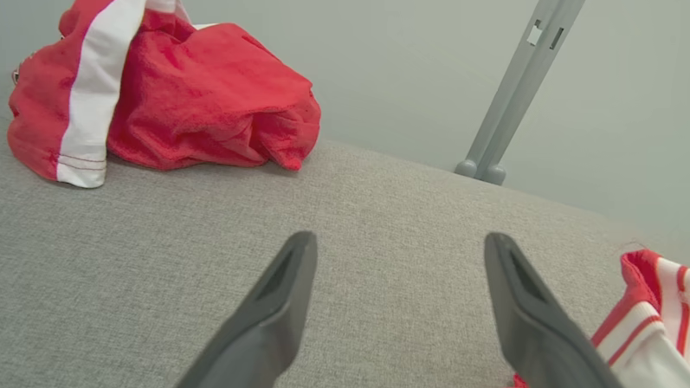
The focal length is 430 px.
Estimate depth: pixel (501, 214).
It's 0.377m away.

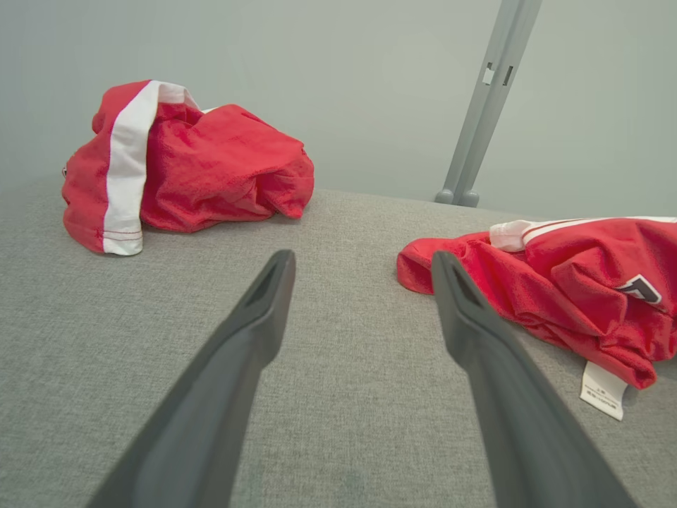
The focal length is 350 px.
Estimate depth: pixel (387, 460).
It's 0.169m away.

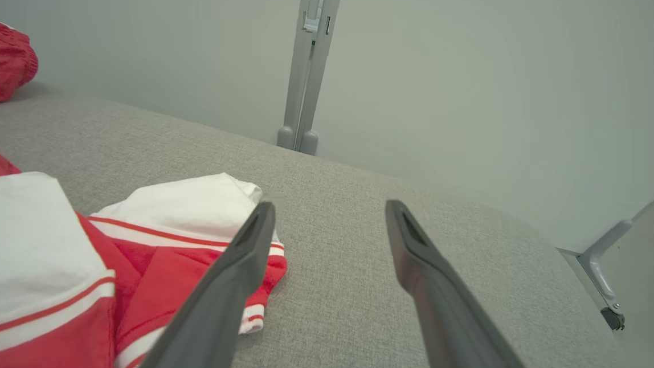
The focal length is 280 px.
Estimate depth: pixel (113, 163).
It's 0.276m away.

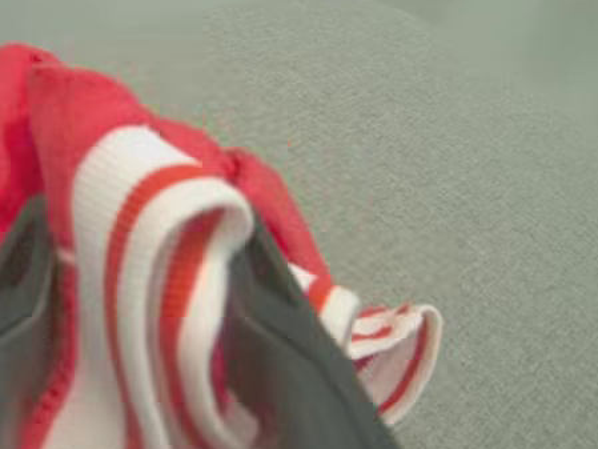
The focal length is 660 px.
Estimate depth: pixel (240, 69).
It's 0.299m away.

